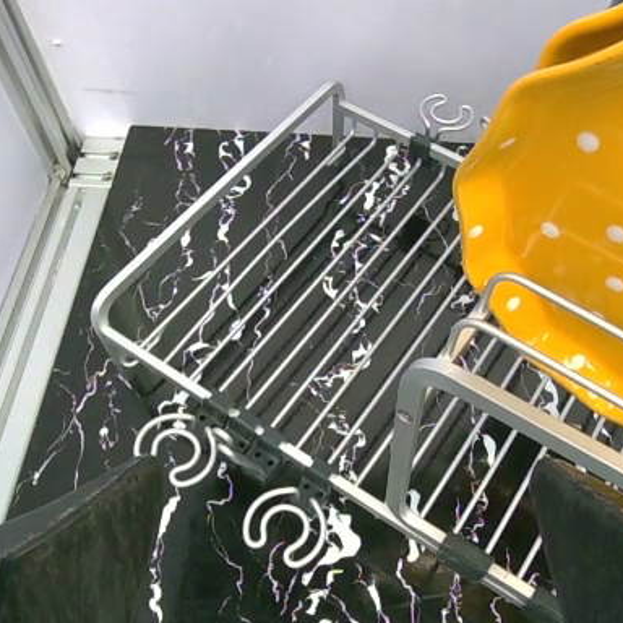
How far are you from the dish rack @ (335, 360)? Measure from the fingertips. Measure in m.
My estimate: 0.367 m.
